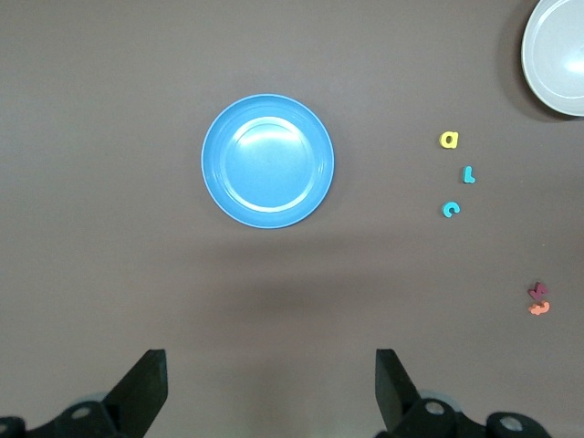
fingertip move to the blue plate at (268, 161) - 3.0 cm to the left, 12.3 cm up, 38.9 cm forward
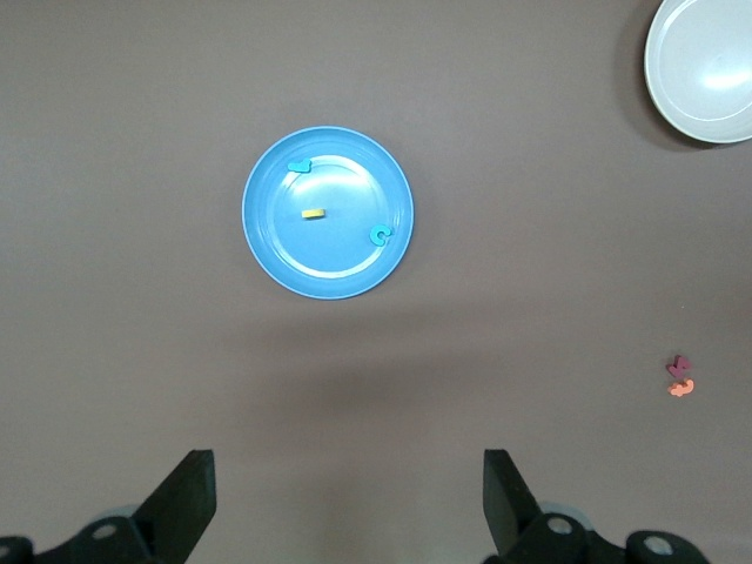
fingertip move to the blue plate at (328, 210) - 5.1 cm to the left, 11.9 cm up, 38.8 cm forward
